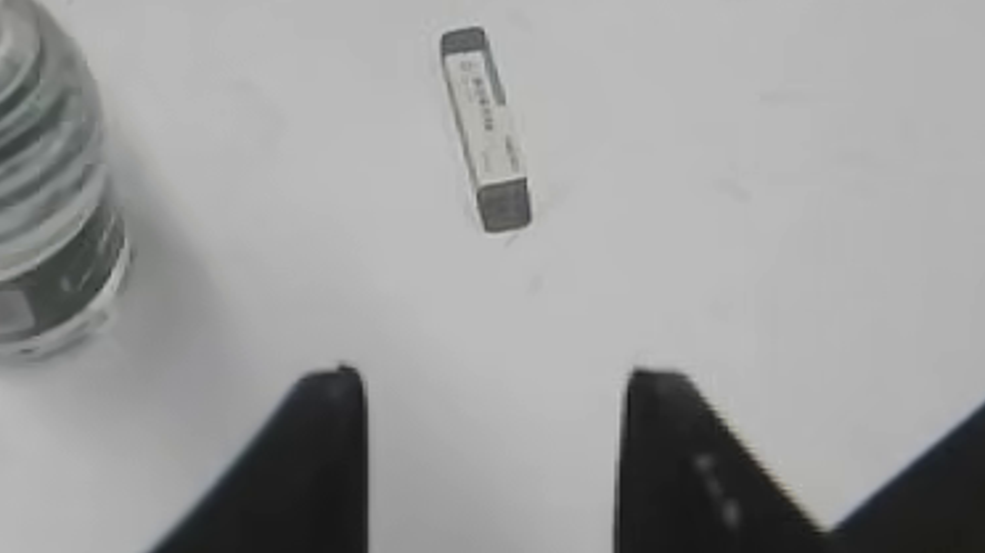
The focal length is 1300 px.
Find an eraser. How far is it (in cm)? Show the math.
Pixel: (485, 128)
Endpoints: (460, 29), (511, 232)
Size in pixels = sqrt((511 - 460)^2 + (232 - 29)^2) = 209 px
Real size ≈ 6.6 cm
Depth = focal length * real size / size in pixels = 1300 * 6.6 / 209 = 41.1 cm
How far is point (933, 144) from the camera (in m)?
0.430
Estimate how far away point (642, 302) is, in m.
0.392
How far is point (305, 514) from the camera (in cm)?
9.0
